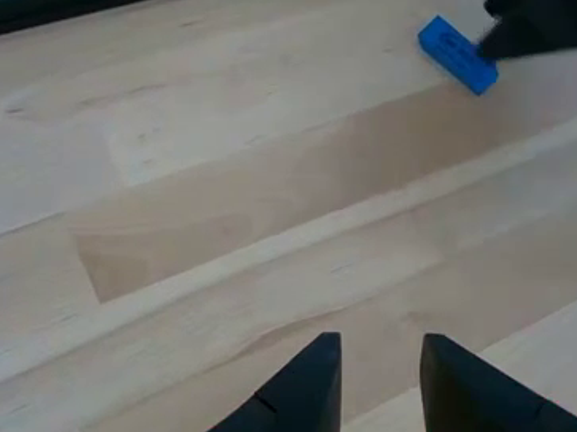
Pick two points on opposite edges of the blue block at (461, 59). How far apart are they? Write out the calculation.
True span ≈ 5.0 cm
Endpoints: (425, 27), (491, 85)
Span in pixels = √((491 - 425)² + (85 - 27)²) = 88 px
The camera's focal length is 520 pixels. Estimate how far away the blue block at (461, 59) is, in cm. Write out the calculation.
Distance = focal length · true span / span in pixels = 520 · 5.0 / 88 = 29.5 cm
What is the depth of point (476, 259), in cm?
26.7
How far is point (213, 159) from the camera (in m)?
0.254
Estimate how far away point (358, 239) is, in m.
0.258
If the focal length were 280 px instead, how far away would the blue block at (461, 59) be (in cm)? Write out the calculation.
Distance = focal length · true span / span in pixels = 280 · 5.0 / 88 = 15.9 cm
